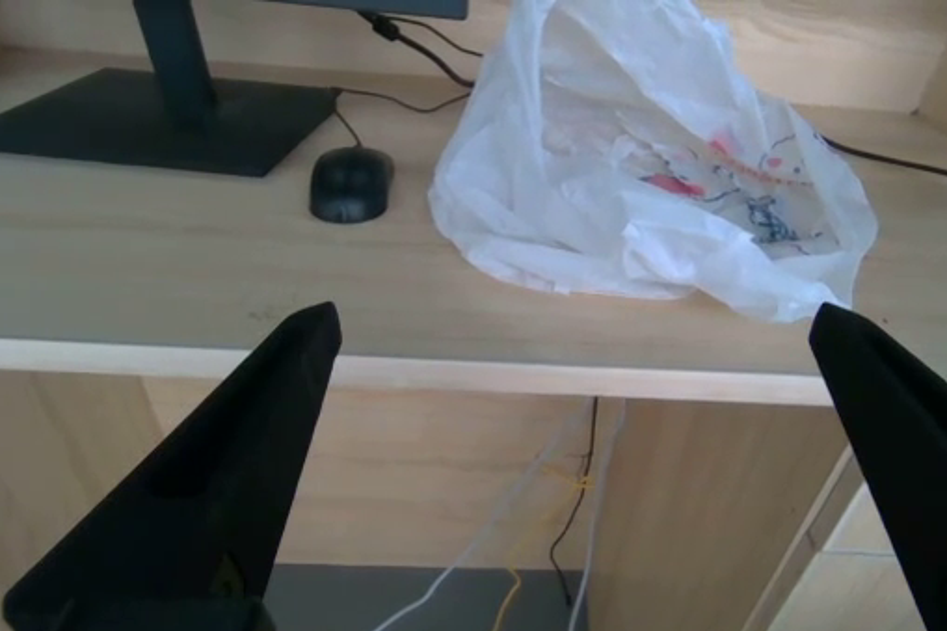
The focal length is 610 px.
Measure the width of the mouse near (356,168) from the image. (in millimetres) ~49 mm
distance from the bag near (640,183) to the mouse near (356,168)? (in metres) ~0.202 m
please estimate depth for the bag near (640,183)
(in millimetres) ~302 mm
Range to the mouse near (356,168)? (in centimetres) ~40.3 cm
